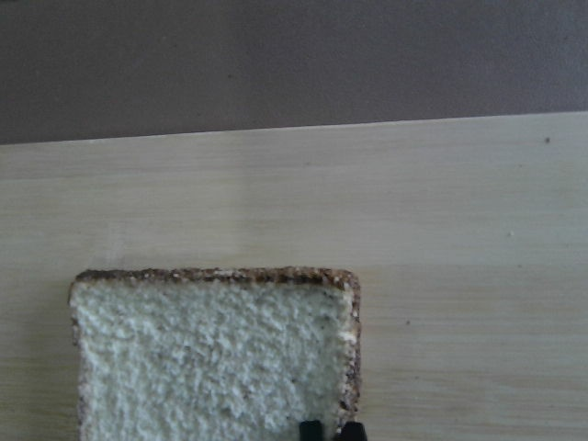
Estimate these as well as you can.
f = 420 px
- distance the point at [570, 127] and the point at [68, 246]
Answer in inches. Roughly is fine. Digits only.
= 8
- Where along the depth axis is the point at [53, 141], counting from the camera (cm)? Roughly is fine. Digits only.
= 20
